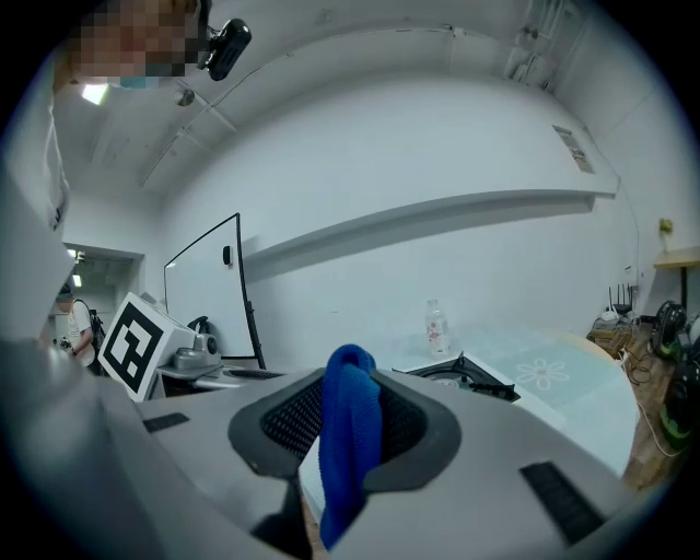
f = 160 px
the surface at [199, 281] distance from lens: 91.6 centimetres.
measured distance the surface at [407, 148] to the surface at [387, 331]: 115.7 centimetres.
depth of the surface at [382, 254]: 98.8 centimetres.
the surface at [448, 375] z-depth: 31.3 centimetres.
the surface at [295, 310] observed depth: 109.7 centimetres.
